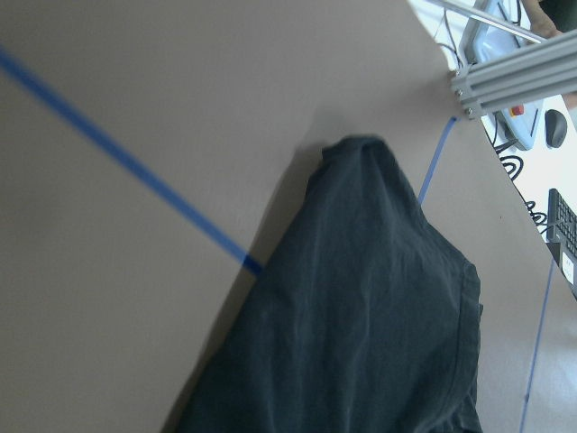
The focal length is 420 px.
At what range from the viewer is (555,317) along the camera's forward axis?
2.473ft

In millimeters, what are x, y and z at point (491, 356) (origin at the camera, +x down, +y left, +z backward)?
(189, -278, -573)

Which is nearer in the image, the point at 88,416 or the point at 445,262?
the point at 88,416

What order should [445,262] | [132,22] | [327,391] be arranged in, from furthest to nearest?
1. [445,262]
2. [327,391]
3. [132,22]

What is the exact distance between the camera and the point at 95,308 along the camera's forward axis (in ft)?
0.800

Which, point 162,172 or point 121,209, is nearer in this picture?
point 121,209

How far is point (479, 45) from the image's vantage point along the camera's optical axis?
2.696 feet

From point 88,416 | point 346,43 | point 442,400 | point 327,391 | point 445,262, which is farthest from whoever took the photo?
point 445,262

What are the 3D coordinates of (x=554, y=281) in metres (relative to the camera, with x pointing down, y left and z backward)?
(0.115, -0.487, -0.766)

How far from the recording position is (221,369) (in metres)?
0.286

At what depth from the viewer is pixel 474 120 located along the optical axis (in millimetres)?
599

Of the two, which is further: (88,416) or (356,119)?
(356,119)

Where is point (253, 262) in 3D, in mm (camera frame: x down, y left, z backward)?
(34, 27, -324)

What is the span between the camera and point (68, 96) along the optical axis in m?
0.247

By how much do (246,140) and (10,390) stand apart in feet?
0.719

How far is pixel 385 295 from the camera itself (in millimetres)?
428

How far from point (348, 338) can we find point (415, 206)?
0.175 m

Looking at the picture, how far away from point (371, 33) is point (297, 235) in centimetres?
25.7

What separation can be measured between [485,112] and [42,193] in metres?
0.532

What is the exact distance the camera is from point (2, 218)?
21.9 cm

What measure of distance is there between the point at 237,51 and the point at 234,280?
0.179m

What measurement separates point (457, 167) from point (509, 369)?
30.9 centimetres

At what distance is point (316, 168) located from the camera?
38.1 centimetres
